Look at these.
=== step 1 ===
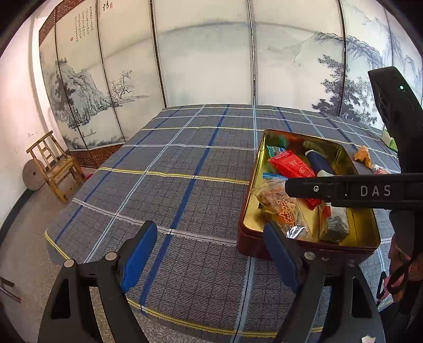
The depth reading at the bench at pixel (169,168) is three hundred ten millimetres.
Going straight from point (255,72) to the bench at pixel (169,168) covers six hundred seventy-six millimetres.
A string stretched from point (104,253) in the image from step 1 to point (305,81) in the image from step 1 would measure nine hundred sixty millimetres.
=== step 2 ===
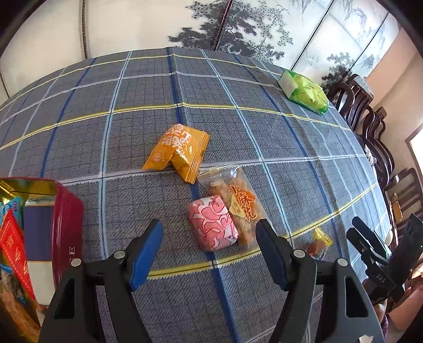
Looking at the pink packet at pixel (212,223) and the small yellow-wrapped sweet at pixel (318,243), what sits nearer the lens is the pink packet.
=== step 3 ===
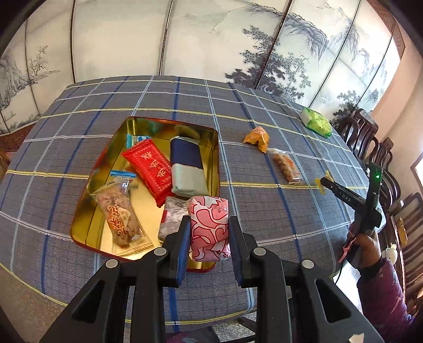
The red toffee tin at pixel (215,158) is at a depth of two hundred sixty-two millimetres.
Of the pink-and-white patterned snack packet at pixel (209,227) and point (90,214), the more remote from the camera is point (90,214).
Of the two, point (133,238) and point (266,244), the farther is point (266,244).
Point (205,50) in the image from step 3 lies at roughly five hundred seventy-one millimetres from the camera.
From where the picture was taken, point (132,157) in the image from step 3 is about two hundred thirty-eight millimetres away.
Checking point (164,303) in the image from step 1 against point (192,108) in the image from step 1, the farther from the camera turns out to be point (192,108) in the image from step 1.
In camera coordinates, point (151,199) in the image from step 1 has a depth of two hundred fifty millimetres.
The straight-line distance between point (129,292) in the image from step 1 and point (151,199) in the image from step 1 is one hundred fifty-one millimetres.
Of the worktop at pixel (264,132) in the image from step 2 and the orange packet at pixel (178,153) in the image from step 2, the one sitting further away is the worktop.
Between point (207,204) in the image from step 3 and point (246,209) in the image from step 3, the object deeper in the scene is point (246,209) in the image from step 3.
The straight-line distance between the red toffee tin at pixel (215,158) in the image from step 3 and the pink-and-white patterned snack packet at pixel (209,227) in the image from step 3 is one hundred sixty-three millimetres.
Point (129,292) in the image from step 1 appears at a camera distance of one hundred thirty-five millimetres.
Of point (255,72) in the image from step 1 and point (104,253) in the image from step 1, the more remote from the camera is point (255,72) in the image from step 1.
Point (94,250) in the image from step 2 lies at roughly one hundred twenty-one millimetres from the camera.
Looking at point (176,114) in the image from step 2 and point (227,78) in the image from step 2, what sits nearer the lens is point (176,114) in the image from step 2.
